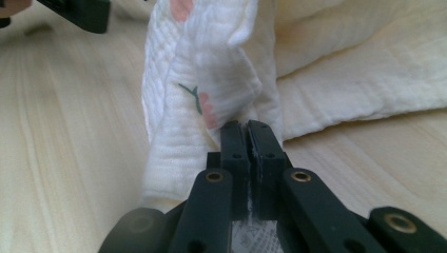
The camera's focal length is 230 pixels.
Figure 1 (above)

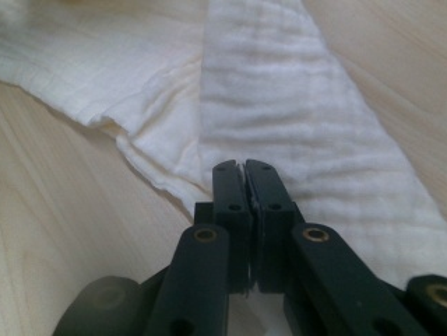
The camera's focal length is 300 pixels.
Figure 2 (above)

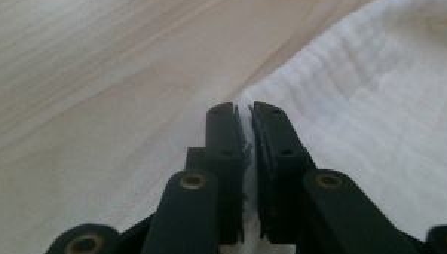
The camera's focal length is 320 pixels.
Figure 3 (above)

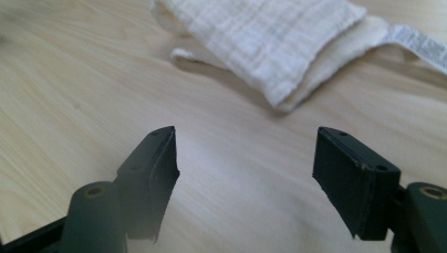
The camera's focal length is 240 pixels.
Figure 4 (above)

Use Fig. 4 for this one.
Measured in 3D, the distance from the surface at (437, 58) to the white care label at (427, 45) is 0.5 inches.
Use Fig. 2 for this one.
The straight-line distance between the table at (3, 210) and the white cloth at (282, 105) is 5.0 inches.
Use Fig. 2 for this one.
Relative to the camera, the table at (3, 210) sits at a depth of 5.1 inches.
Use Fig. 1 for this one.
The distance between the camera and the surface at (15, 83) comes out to 7.2 inches.
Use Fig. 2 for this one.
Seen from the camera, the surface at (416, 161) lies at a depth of 4.5 inches.
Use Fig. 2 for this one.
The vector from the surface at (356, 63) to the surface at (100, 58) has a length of 5.2 inches.
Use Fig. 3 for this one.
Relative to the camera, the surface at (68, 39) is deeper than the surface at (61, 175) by 0.9 inches.
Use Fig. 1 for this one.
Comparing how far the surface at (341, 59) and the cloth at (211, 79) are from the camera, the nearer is the cloth at (211, 79).
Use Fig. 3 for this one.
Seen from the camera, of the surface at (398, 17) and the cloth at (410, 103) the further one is the surface at (398, 17).
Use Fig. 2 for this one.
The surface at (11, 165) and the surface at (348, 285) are 5.9 inches apart.
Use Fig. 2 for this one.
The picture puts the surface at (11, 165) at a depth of 5.5 inches.
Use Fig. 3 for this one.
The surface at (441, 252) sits 2.2 inches from the camera.
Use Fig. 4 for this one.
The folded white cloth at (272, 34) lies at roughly 6.8 inches from the camera.
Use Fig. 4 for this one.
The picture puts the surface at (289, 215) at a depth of 5.2 inches.
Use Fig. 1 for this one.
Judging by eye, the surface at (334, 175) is 4.1 inches from the camera.
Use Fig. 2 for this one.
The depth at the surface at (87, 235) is 4.7 inches.
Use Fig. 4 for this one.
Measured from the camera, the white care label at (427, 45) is 6.6 inches away.
